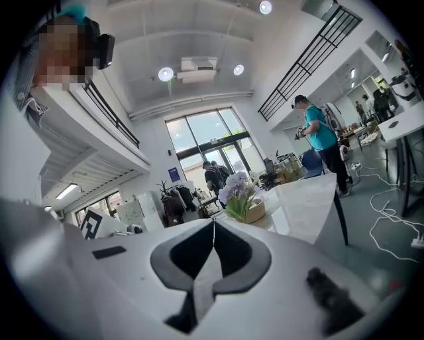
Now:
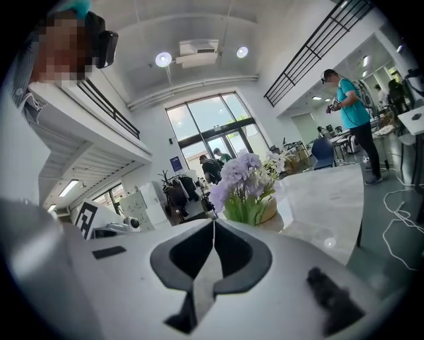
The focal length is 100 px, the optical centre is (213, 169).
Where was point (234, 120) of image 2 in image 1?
[230, 134]
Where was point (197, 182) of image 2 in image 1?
[194, 192]
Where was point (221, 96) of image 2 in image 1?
[218, 111]
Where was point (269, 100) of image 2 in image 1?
[262, 115]
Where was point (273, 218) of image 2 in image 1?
[262, 218]
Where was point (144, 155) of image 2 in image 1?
[143, 165]
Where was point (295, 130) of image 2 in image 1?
[288, 142]
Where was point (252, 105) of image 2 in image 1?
[247, 120]
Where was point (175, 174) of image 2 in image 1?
[173, 185]
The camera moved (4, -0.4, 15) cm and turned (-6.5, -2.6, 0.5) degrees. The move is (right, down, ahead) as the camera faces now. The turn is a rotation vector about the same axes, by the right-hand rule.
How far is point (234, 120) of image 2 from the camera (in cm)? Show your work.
Match in image 1: (230, 134)
Lens distortion: small
With the camera's turn undone = (230, 134) rotated by (6.5, 2.6, -0.5) degrees = (235, 120)
Shift in x = 235 - 234 = 1 px, too small to triangulate
Depth by eye ≈ 408.5 cm
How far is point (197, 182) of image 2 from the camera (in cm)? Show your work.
Match in image 1: (194, 192)
Lens distortion: small
With the camera's turn undone = (194, 192) rotated by (6.5, 2.6, -0.5) degrees = (199, 180)
Shift in x = 199 - 197 = 2 px, too small to triangulate
Depth by eye ≈ 305.7 cm
